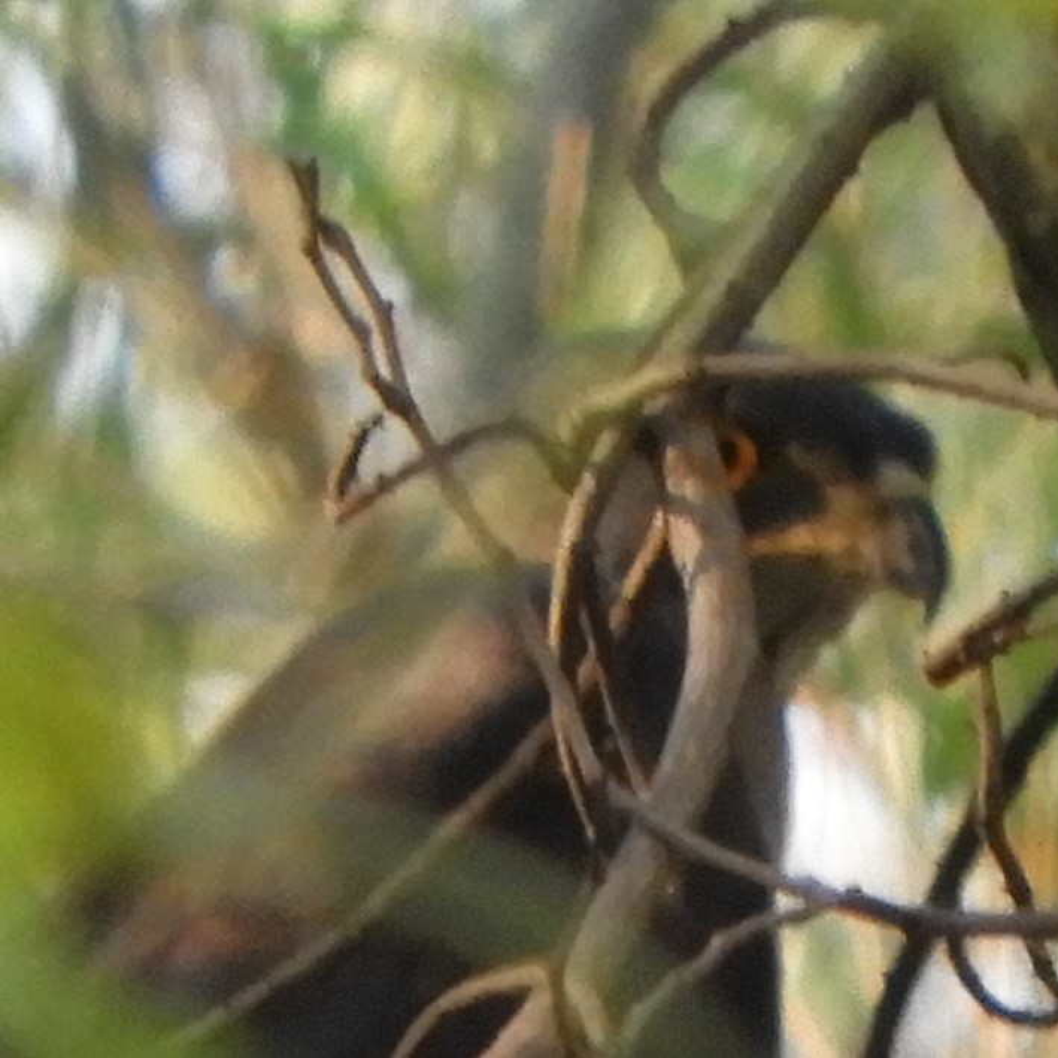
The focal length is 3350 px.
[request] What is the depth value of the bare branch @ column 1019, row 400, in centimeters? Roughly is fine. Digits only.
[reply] 72
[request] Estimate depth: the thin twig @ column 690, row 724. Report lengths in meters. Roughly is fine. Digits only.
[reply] 0.69
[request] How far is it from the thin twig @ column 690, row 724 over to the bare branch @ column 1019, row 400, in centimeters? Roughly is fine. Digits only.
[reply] 10
